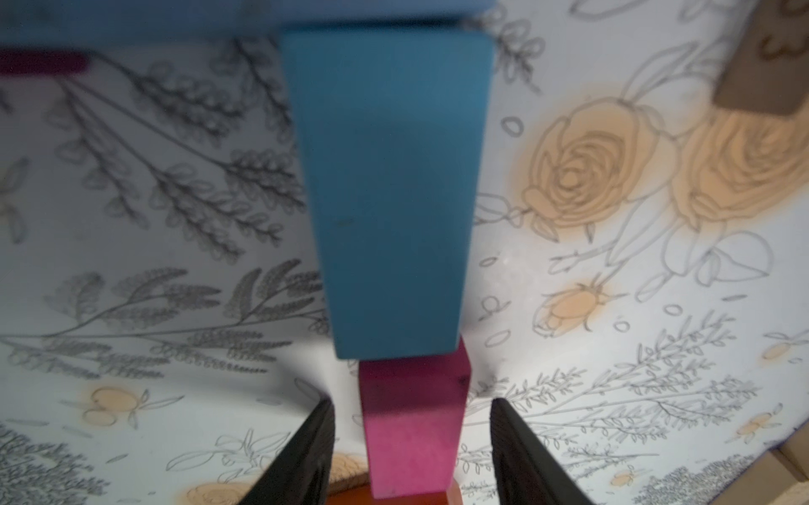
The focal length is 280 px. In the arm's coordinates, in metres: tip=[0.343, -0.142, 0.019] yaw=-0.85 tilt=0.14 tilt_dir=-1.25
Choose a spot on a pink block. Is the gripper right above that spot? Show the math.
Pink block: pixel (414, 392)
Going straight down, the gripper lands at: (409, 410)
Error right in the image ≈ 0.000 m
Error up in the image ≈ 0.028 m
Image right, in the arm's axes = (cos(yaw), sin(yaw)) = (cos(-0.85), sin(-0.85)) = (0.660, -0.751)
Image up, in the arm's axes = (-sin(yaw), cos(yaw)) = (0.751, 0.660)
Move = error right × image right + error up × image up = 0.000 × (0.660, -0.751) + 0.028 × (0.751, 0.660) = (0.021, 0.018) m
Goal = tip + move = (0.343, -0.142) + (0.021, 0.018) = (0.364, -0.124) m
Distance to move = √(0.021² + 0.018²) = 0.028 m
Lined up (within 0.02 m)? 0.028 ≥ 0.02, so no
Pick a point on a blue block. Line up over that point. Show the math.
Blue block: pixel (389, 90)
Going straight down, the gripper lands at: (409, 410)
Error right in the image ≈ -0.004 m
Error up in the image ≈ 0.090 m
Image right, in the arm's axes = (cos(yaw), sin(yaw)) = (cos(-0.85), sin(-0.85)) = (0.660, -0.751)
Image up, in the arm's axes = (-sin(yaw), cos(yaw)) = (0.751, 0.660)
Move = error right × image right + error up × image up = -0.004 × (0.660, -0.751) + 0.090 × (0.751, 0.660) = (0.065, 0.062) m
Goal = tip + move = (0.343, -0.142) + (0.065, 0.062) = (0.408, -0.080) m
Distance to move = √(0.065² + 0.062²) = 0.090 m
Lined up to begin with (within 0.02 m)? 0.090 ≥ 0.02, so no
